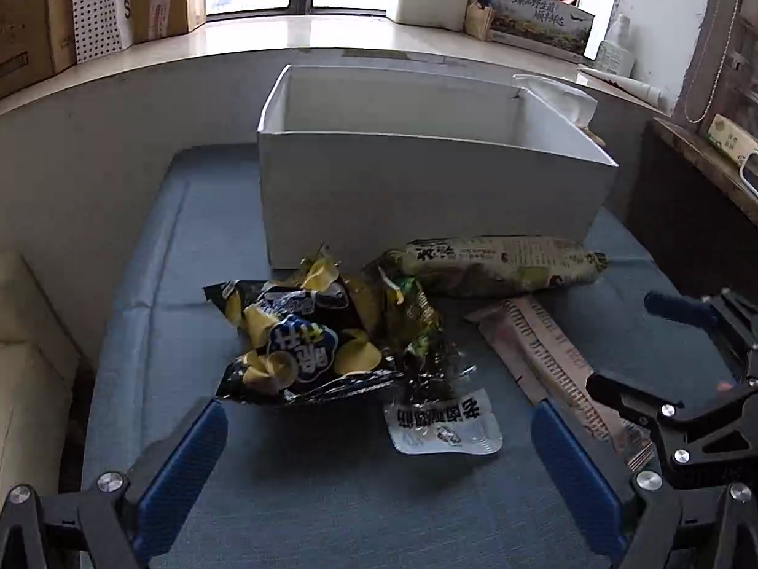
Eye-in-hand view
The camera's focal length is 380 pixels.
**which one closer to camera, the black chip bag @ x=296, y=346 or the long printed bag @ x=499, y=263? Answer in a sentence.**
Between the black chip bag @ x=296, y=346 and the long printed bag @ x=499, y=263, the lens is nearest to the black chip bag.

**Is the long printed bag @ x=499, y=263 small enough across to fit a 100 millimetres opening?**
Yes

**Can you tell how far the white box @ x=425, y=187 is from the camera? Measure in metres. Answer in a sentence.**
Relative to the camera, the white box @ x=425, y=187 sits at a depth of 0.261 metres.

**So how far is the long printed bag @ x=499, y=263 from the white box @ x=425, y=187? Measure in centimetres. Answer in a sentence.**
The segment joining the long printed bag @ x=499, y=263 and the white box @ x=425, y=187 has a length of 7.6 centimetres.

